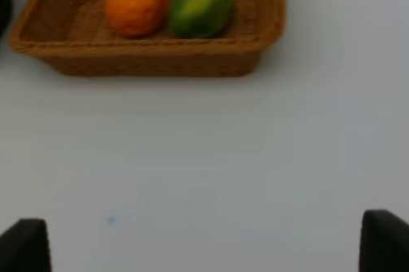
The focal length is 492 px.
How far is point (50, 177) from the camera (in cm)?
47.6
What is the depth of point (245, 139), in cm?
48.1
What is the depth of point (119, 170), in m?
0.472
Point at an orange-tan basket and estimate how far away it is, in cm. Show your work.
Location: (42, 21)
Endpoints: (22, 11), (285, 11)
Size in the image = 285 - 22 = 263 px
Real size: about 28.6 cm
Depth = focal length * real size / size in the image = 492 * 28.6 / 263 = 53.5 cm
